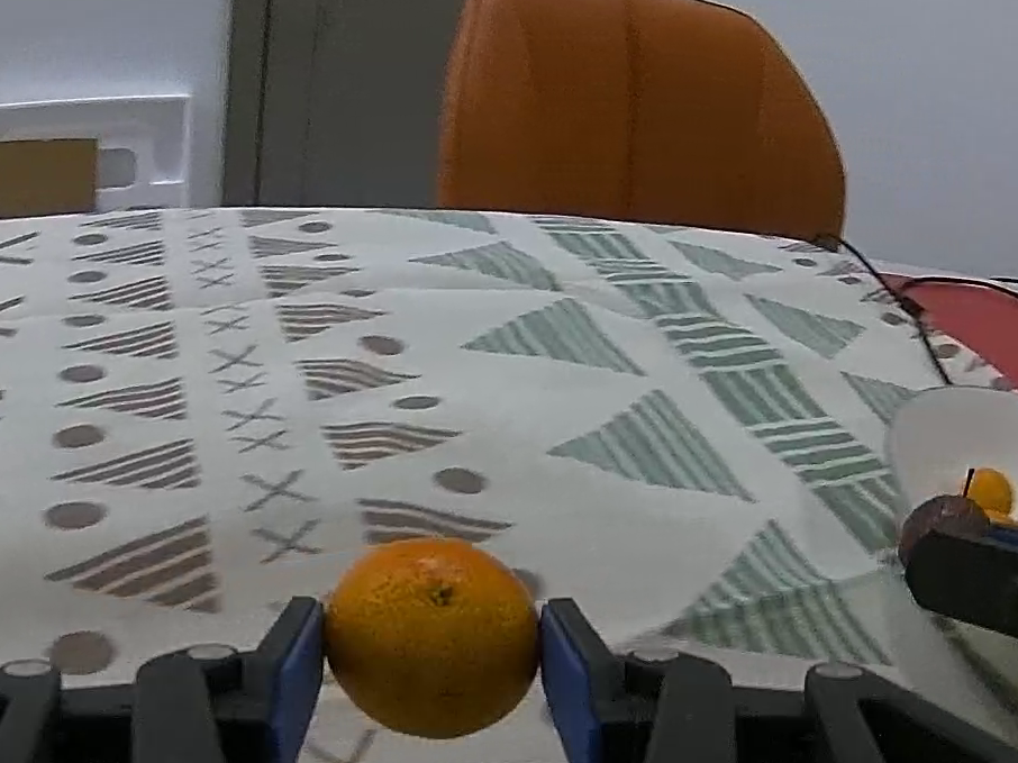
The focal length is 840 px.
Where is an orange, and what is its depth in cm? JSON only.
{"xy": [429, 624], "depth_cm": 14.3}
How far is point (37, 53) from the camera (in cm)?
136.6
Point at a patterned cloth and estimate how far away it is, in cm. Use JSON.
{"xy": [80, 442], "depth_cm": 27.0}
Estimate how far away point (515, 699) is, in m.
0.148
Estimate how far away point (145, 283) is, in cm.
37.9
